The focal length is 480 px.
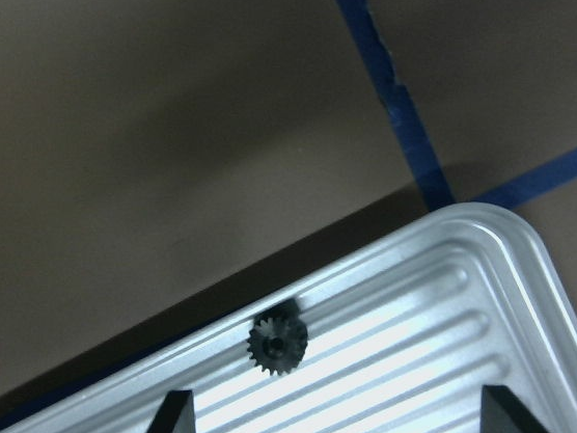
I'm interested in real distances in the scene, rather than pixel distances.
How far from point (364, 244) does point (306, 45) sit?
0.075 meters

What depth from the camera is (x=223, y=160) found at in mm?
177

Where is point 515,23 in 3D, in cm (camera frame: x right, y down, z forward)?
(7.7, -6.5, 16.3)

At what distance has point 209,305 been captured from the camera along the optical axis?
0.189 m

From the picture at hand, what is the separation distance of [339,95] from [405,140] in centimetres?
2.8

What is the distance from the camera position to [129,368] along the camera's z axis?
0.183 meters

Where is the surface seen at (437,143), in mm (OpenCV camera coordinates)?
(53, -26, 172)

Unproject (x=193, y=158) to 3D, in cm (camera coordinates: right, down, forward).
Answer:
(-3.5, -2.1, 17.8)

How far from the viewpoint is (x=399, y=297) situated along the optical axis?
183 millimetres

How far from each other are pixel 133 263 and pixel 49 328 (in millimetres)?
46

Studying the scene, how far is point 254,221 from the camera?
18.1 centimetres

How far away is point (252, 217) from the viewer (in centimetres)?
18.1

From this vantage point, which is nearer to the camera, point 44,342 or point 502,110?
point 502,110

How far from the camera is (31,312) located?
0.193 metres

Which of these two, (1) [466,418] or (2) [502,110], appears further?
(1) [466,418]

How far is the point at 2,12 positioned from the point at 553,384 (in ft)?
0.810

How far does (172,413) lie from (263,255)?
2.75 inches

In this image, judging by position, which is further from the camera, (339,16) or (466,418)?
(466,418)

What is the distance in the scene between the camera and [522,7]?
16.2 centimetres

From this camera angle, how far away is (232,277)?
186 millimetres

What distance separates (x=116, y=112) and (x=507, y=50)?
139 mm
